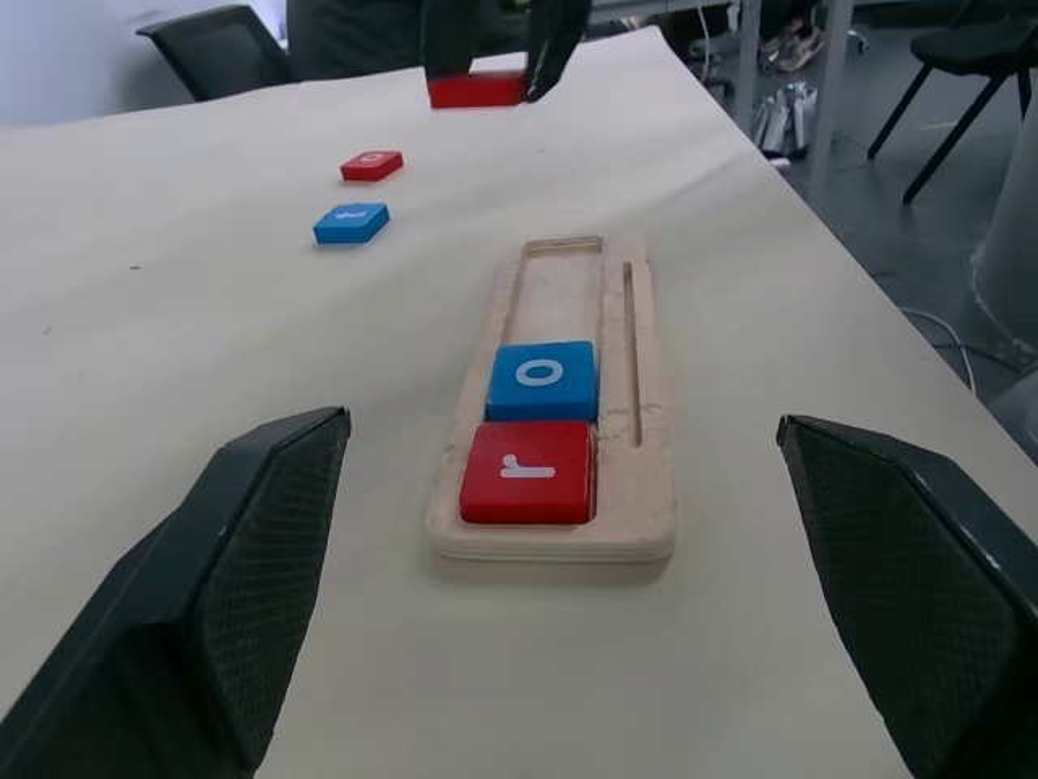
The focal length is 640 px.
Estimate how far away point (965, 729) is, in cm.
6.3
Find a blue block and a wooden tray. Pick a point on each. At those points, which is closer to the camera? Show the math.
Blue block: pixel (539, 380), depth ≈ 18.2 cm
Wooden tray: pixel (571, 288), depth ≈ 24.0 cm
Depths: 18.2 < 24.0
Closer: blue block
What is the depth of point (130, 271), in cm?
32.8
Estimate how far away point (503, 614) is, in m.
0.14
